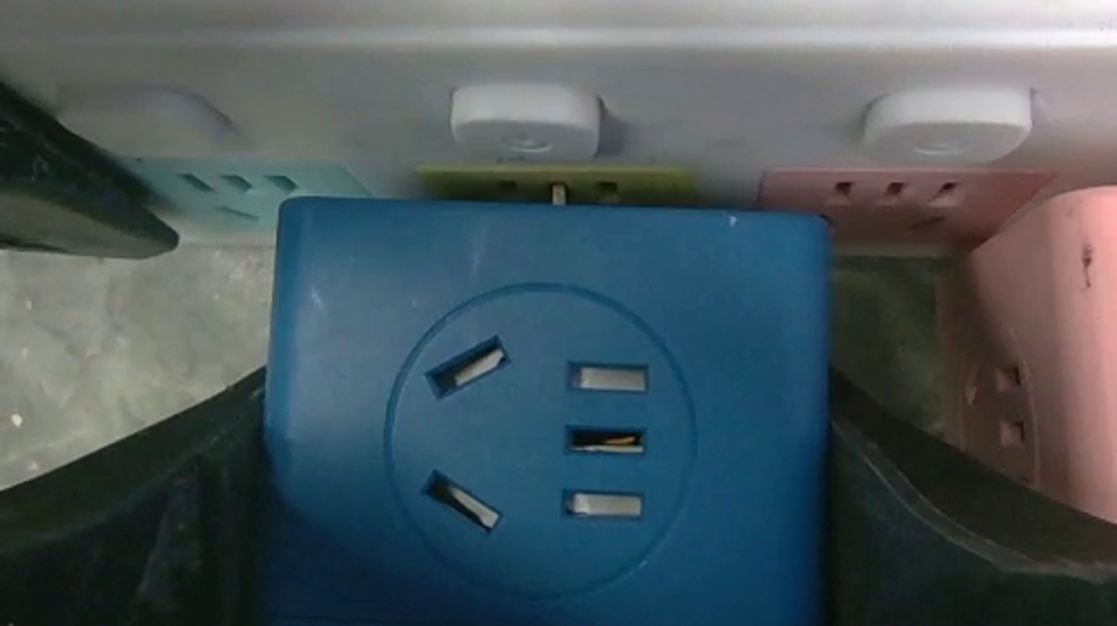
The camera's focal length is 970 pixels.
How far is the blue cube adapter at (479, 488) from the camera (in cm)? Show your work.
True size ≈ 5.6 cm
Edges: (272, 482), (820, 500)
Size in the image = √((820 − 272)² + (500 − 482)²) = 548 px
Depth = focal length × true size / size in the image = 970 × 5.6 / 548 = 9.9 cm
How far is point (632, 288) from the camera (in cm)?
9.9
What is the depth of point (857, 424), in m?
0.103
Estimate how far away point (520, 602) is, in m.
0.096
